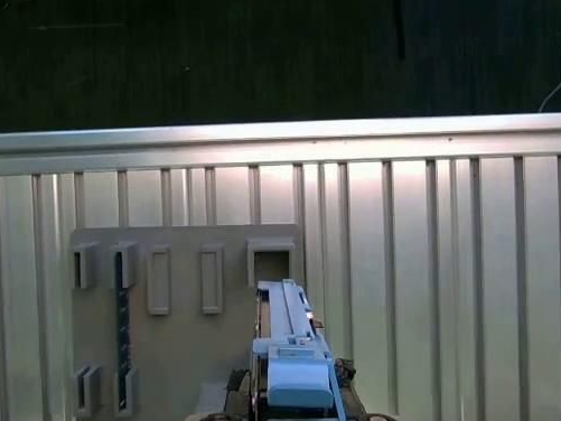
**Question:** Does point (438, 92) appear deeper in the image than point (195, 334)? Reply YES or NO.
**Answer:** YES

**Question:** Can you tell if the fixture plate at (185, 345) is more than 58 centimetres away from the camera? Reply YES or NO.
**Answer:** NO

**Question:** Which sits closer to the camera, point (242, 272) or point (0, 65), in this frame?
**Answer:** Point (242, 272)

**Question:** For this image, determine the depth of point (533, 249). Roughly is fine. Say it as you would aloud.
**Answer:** Forty-one centimetres

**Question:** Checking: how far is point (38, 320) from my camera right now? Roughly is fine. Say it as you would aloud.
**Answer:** Thirty-nine centimetres

